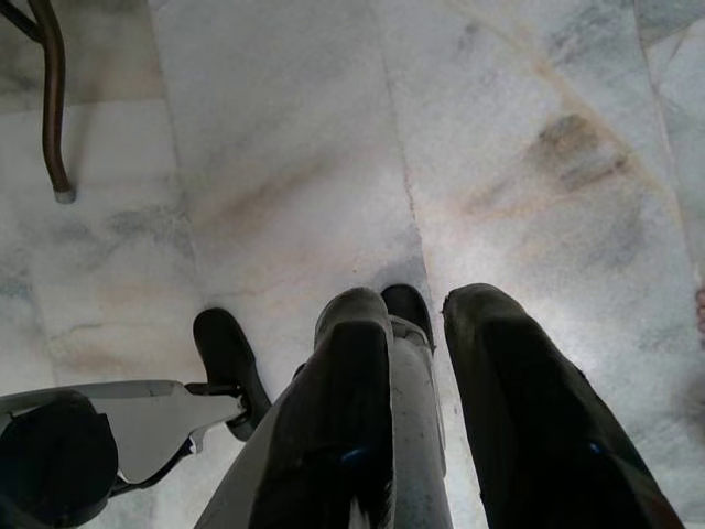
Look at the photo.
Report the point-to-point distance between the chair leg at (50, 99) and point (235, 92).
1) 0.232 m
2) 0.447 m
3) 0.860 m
1)
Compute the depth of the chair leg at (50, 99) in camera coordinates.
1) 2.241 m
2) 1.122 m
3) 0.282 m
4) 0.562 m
4)
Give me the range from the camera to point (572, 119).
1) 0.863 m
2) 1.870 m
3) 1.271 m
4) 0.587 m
4)
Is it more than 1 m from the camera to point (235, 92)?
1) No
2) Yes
1)
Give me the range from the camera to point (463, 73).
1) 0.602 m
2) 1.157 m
1)
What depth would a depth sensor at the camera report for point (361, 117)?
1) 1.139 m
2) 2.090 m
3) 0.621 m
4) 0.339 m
3)
